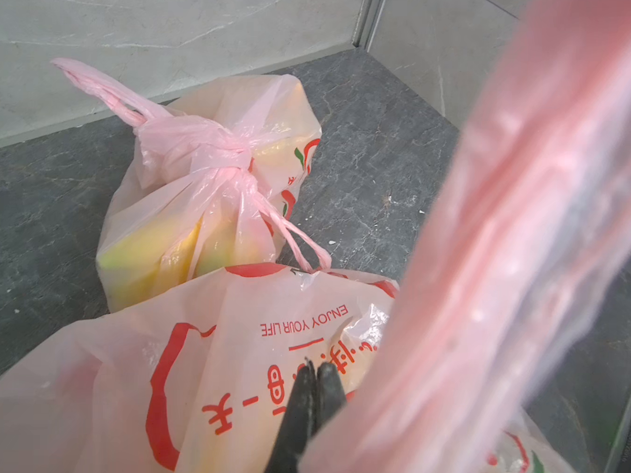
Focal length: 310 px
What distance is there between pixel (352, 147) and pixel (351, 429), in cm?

It's about 49.0 cm.

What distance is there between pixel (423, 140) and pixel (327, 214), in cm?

It's about 26.7 cm.

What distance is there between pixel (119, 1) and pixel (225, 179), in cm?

It's about 32.2 cm.

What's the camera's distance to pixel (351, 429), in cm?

That's 7.5 cm.

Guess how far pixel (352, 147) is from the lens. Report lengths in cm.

Pixel (352, 147) sits about 52.5 cm away.

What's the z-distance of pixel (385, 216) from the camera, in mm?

Depth: 467 mm.

